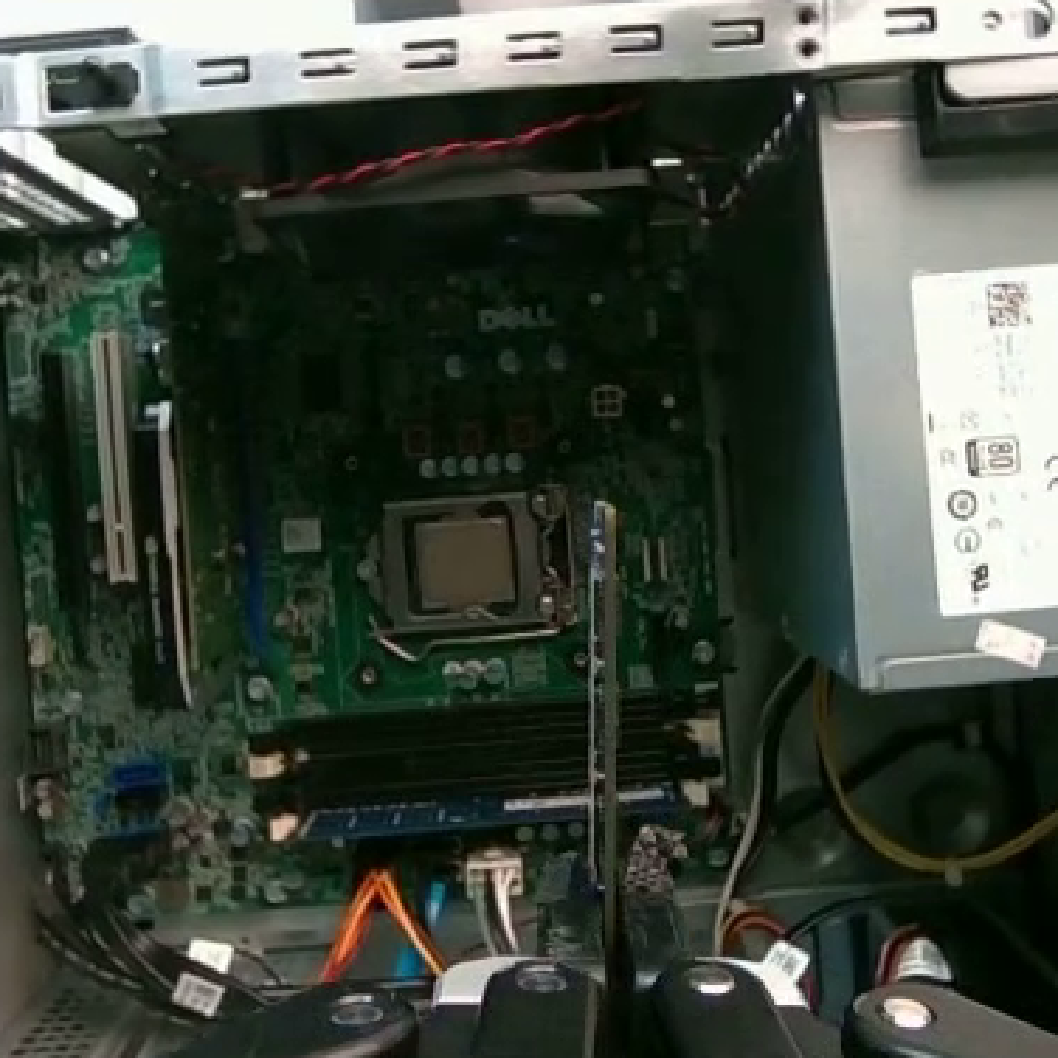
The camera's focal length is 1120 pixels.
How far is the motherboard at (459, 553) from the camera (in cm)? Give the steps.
Real span ≈ 24.5 cm
Opposite edges: (24, 575), (721, 540)
Span in the image = √((721 - 24)² + (575 - 540)²) = 698 px
Distance from the camera = focal length × real span / span in the image = 1120 × 24.5 / 698 = 39.3 cm
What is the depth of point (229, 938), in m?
0.387
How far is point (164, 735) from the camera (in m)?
0.391
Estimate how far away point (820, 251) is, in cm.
25.7
